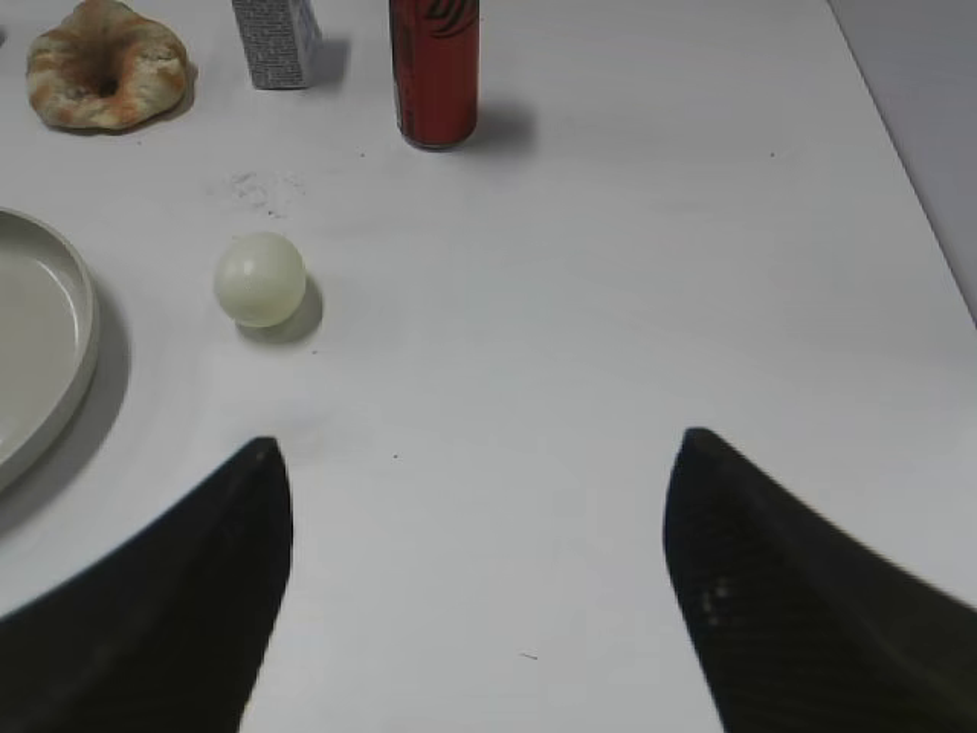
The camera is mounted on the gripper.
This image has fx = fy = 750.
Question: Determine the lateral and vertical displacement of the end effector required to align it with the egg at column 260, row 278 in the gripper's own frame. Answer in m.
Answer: 0.111 m left, 0.059 m down

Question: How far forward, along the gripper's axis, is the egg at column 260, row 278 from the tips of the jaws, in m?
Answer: about 0.269 m

